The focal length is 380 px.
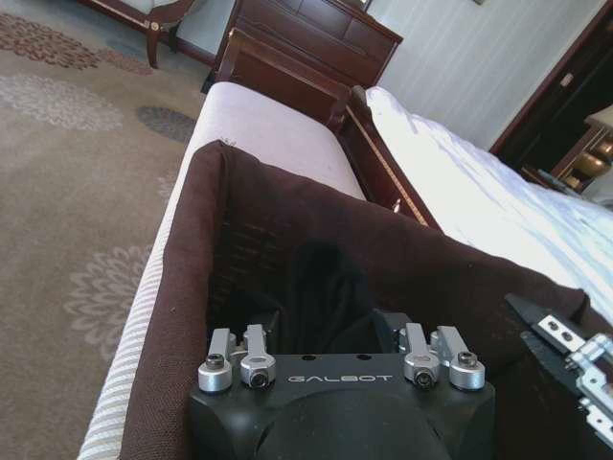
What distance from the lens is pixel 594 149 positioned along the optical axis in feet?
8.226

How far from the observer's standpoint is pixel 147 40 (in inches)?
89.47

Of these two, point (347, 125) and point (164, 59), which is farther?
point (164, 59)

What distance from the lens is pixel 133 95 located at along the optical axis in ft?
6.271

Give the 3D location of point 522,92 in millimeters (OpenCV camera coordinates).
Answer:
(1995, -1322, 3479)

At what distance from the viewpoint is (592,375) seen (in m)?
0.220

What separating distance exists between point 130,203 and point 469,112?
3.289m

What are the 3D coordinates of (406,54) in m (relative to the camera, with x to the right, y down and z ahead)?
(0.840, -1.533, 3.189)

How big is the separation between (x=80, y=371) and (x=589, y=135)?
3339mm

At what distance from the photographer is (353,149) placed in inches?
56.52

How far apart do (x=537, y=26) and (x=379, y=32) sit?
157.6cm

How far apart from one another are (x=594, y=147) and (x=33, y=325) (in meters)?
3.147

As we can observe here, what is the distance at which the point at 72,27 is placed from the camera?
2229 mm

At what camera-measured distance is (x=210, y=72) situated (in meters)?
2.646

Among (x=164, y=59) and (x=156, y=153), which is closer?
(x=156, y=153)

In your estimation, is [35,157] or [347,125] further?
[347,125]

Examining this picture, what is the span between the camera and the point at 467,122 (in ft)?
11.777

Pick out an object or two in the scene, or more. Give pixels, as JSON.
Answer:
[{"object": "basket", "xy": [183, 316]}]
